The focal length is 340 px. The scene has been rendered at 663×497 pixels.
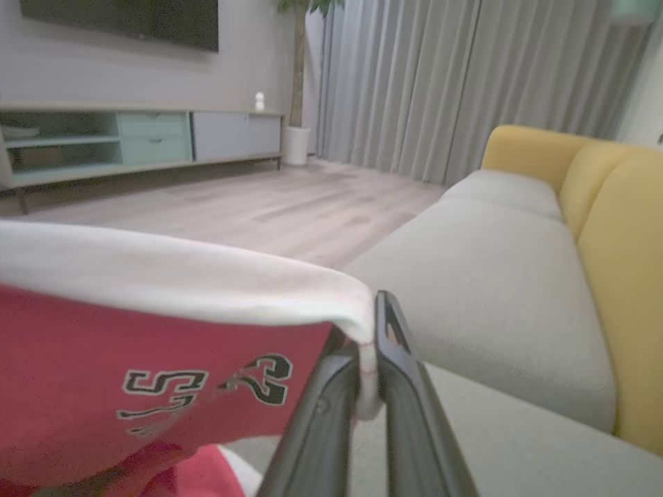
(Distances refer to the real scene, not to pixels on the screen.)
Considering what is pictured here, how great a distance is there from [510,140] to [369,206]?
1.175 meters

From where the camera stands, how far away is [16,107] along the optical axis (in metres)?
1.721

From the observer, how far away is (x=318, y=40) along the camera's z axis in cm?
369.5

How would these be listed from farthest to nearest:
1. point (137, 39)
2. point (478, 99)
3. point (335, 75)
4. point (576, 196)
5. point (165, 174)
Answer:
point (335, 75)
point (478, 99)
point (165, 174)
point (137, 39)
point (576, 196)

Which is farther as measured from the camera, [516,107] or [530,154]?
[516,107]

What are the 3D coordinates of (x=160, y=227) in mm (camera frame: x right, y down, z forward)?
(-841, -100, 1783)

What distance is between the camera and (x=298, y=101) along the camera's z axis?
3549 millimetres

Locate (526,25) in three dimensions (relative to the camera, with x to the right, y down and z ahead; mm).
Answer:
(1730, -1993, 2959)

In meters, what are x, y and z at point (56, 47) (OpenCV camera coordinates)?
(-1.463, -1.070, 1.974)

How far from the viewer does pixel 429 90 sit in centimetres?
345.6

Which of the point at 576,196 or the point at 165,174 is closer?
the point at 576,196

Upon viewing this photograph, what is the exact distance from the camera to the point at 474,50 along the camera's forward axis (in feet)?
10.519

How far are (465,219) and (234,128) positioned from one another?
7.173 feet

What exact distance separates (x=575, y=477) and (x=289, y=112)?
12.211ft

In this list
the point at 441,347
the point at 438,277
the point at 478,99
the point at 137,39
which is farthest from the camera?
the point at 478,99

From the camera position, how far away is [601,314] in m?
0.744

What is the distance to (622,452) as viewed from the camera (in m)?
0.331

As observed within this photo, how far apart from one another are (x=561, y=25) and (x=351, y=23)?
1973 millimetres

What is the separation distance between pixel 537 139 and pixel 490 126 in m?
1.036

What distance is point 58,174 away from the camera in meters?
1.907

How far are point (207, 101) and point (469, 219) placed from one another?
2.452m

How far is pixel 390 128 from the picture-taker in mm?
3776
